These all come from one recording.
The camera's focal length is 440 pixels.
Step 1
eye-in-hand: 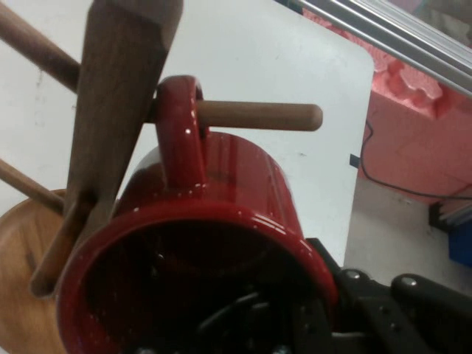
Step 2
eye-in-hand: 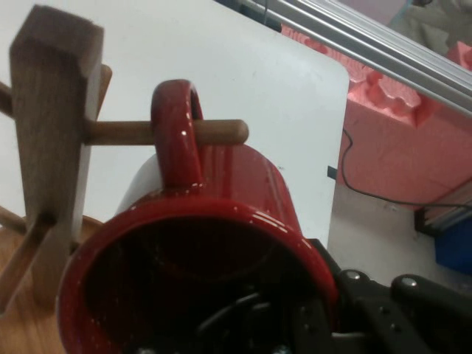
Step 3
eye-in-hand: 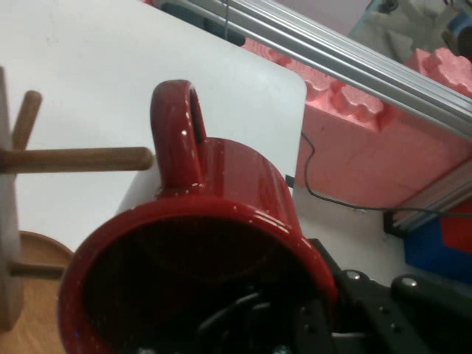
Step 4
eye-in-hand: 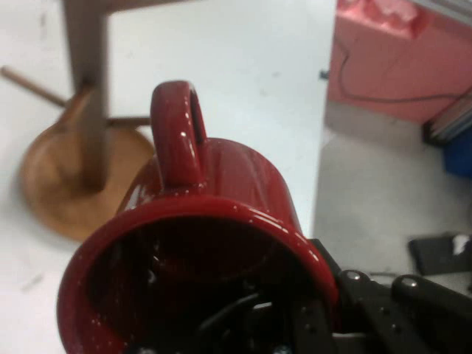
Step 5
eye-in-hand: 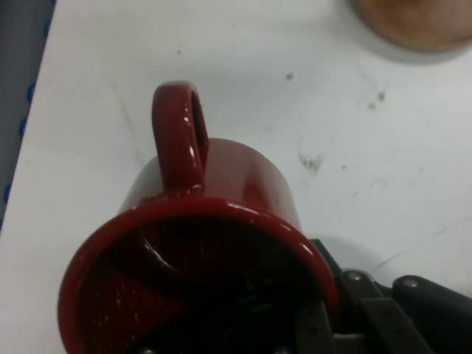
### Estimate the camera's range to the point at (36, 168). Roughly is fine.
41 cm.

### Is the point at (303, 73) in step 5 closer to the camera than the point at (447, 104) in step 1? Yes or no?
Yes.

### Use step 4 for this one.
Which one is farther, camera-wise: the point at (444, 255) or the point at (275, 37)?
The point at (444, 255).

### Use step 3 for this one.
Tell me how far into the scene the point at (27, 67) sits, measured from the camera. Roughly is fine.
53 cm.

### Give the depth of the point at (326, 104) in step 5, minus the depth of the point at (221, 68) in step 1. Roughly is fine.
-16 cm.

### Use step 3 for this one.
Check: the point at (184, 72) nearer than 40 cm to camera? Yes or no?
No.

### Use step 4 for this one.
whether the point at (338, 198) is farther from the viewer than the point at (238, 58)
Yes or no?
Yes.

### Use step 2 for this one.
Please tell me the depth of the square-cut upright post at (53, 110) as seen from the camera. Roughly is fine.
15 cm.

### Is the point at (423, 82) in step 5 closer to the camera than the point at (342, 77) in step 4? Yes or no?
Yes.

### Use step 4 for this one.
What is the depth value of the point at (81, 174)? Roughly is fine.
48 cm.

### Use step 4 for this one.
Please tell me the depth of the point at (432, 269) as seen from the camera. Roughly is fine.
122 cm.

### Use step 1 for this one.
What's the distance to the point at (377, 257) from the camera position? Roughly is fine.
123 cm.

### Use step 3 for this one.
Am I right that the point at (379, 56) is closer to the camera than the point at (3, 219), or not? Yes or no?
No.

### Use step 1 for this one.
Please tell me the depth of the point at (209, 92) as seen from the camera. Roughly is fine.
54 cm.

